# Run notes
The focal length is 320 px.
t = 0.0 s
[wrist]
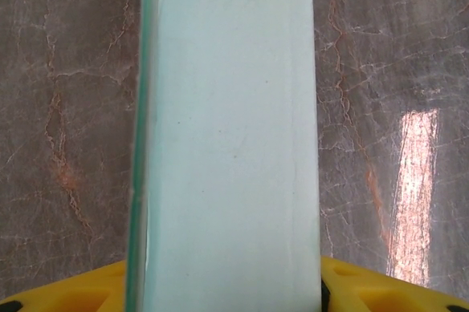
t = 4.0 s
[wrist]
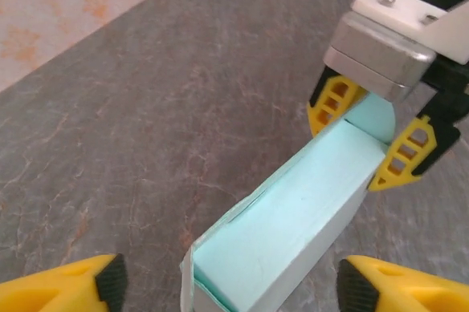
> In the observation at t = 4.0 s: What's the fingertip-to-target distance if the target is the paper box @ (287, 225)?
~0.083 metres
